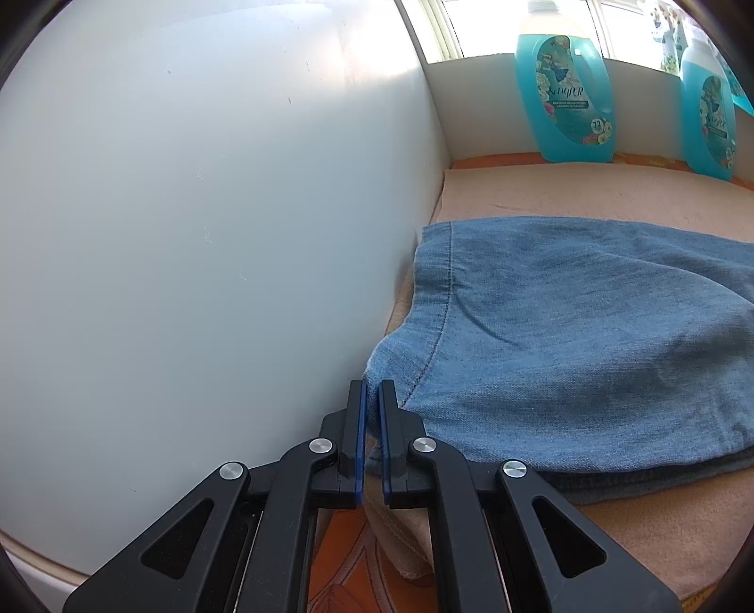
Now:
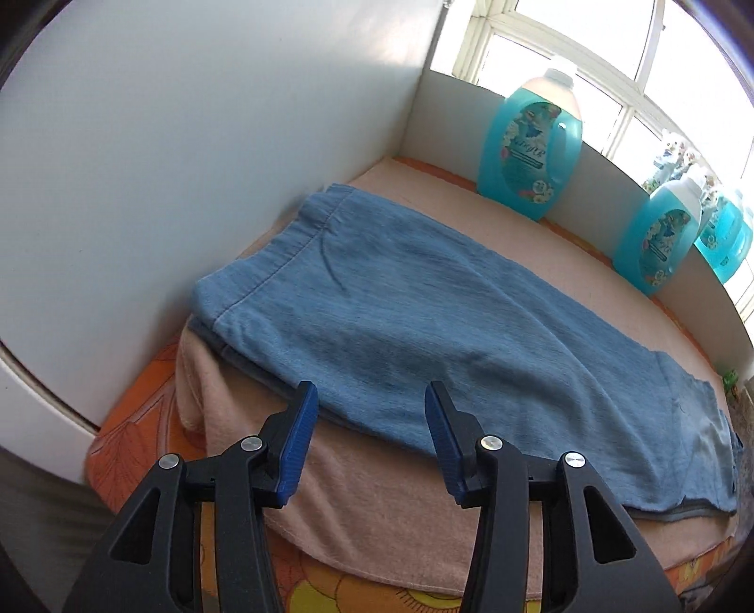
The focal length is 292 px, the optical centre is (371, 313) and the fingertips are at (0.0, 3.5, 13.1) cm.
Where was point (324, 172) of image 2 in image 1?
[411, 220]
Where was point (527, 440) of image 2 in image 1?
[726, 408]
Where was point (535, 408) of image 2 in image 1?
[722, 369]
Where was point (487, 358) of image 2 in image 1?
[685, 339]
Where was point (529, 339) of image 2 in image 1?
[697, 296]
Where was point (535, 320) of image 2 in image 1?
[689, 273]
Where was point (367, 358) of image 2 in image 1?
[587, 400]
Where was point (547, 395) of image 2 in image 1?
[727, 349]
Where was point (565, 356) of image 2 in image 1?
[727, 296]
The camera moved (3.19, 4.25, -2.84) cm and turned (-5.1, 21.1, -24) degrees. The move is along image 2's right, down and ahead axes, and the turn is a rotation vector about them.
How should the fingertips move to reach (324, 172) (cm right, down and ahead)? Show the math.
Same point in image 1: (411, 220)
Lens distortion: too large to triangulate
Estimated depth ≈ 29.0 cm
Right of the camera ≈ -5.2 cm
Down from the camera ≈ -15.5 cm
Offset = (right, down, depth) - fingertips = (-5.2, -15.5, 29.0) - (0.0, 3.5, 13.1) = (-5.2, -19.0, 15.9) cm
Between the fingers? no
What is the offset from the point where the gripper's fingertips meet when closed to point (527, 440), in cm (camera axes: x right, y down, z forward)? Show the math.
Same point in image 1: (726, 408)
Lens distortion: too large to triangulate
Estimated depth ≈ 14.8 cm
Right of the camera ≈ 9.5 cm
Down from the camera ≈ 7.8 cm
Offset = (right, down, depth) - fingertips = (9.5, 7.8, 14.8) - (0.0, 3.5, 13.1) = (9.5, 4.3, 1.7) cm
Between the fingers? no
